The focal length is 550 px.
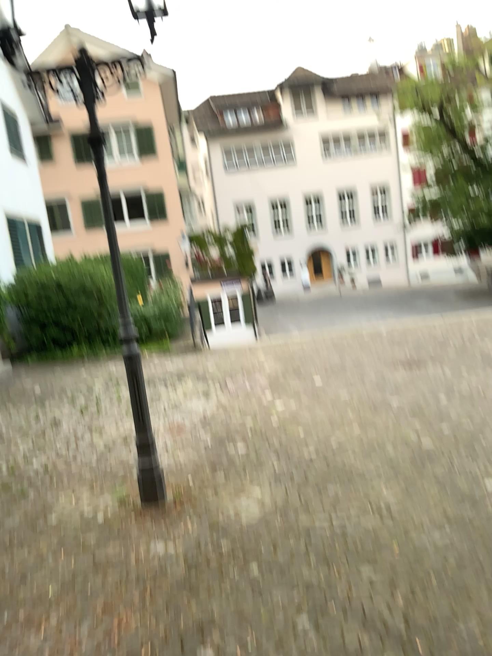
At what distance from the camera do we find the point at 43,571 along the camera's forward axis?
3172mm

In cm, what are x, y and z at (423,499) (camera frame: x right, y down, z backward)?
(115, 114, -359)

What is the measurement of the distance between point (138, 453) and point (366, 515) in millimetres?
1621

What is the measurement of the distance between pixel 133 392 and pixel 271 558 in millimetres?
1489

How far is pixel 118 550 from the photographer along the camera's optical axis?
332 centimetres

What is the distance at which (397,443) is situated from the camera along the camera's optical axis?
4.77 m

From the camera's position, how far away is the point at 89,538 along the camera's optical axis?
11.7ft

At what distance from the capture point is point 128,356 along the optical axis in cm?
370

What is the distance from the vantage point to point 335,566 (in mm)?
2861

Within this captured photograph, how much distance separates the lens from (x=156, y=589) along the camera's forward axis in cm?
282

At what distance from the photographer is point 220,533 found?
3.40 metres

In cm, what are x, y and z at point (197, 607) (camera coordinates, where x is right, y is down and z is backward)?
(-24, 134, -261)

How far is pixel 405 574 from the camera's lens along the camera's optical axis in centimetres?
272

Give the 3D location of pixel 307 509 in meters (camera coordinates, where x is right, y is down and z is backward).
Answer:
(0.40, 1.21, -3.62)
